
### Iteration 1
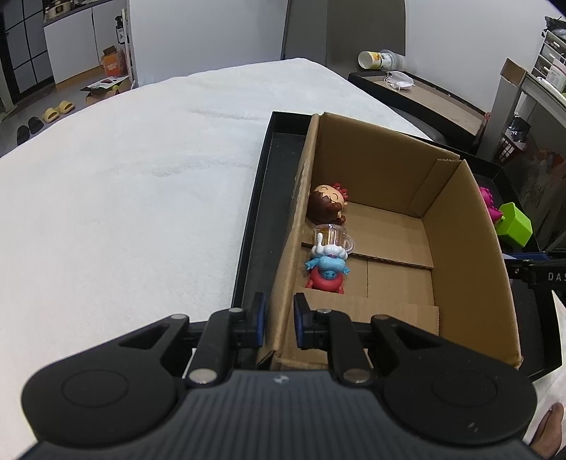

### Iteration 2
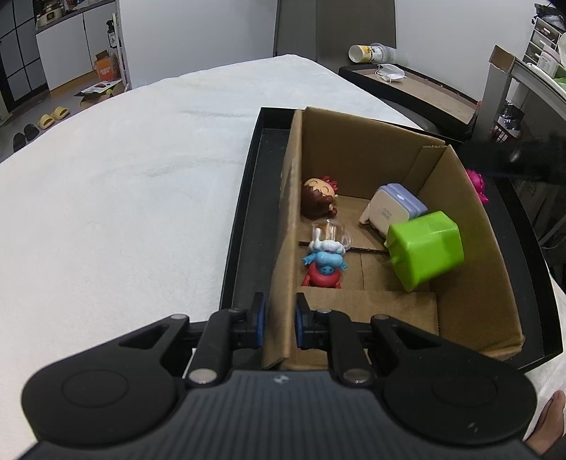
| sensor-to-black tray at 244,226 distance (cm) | 26.2 |
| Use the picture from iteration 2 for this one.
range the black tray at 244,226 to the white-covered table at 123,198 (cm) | 16.1 |
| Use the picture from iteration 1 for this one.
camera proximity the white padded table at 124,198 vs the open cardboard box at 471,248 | open cardboard box |
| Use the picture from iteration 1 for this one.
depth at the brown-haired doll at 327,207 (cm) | 24.1 |
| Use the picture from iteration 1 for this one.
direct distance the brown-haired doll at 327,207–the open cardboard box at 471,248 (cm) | 13.8 |
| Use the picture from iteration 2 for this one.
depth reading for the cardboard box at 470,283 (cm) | 17.3 |
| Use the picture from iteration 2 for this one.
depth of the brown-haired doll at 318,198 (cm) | 24.2 |
